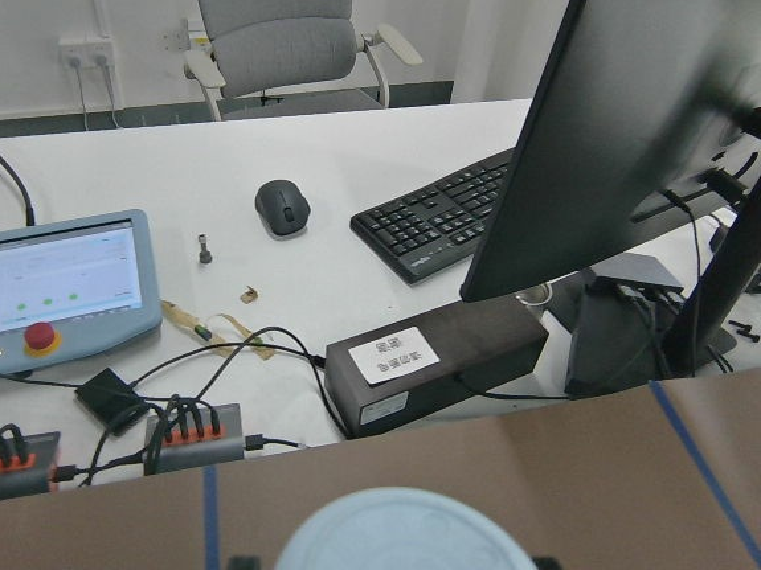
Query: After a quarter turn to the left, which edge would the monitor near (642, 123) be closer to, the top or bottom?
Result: top
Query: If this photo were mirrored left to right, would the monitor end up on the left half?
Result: yes
